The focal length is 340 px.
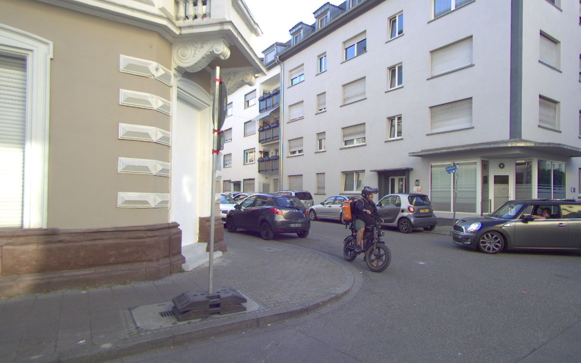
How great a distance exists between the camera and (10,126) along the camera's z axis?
196 inches

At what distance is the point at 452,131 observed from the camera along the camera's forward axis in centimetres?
1572

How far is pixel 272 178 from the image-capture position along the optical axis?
32.3 m

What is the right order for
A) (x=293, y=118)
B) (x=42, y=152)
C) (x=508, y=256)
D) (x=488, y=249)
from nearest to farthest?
(x=42, y=152) → (x=508, y=256) → (x=488, y=249) → (x=293, y=118)

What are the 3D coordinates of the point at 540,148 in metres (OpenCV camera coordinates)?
(10.98, -1.39, 14.74)

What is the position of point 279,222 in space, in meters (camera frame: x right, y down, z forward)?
(-0.36, 1.23, 10.56)

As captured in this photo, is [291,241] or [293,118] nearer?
[291,241]

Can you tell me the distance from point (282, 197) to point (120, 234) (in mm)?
7238

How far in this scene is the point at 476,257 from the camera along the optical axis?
7.71m

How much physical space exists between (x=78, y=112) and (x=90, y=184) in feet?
3.54

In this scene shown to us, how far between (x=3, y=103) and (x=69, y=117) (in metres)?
0.86

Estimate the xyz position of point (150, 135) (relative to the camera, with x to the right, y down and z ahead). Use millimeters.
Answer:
(-2384, -760, 5746)

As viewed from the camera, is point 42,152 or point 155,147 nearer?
point 42,152

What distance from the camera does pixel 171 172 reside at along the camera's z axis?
6739mm

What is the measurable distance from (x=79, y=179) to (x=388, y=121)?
16976mm

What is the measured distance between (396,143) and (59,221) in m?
16.4

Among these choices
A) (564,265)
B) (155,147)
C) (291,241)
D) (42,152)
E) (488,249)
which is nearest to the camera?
(42,152)

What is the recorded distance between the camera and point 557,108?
15.9 m

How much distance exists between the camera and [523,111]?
13984 mm

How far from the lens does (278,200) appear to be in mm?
12019

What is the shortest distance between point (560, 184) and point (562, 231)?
31.8 ft

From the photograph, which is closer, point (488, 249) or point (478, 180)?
point (488, 249)

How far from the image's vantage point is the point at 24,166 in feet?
15.9
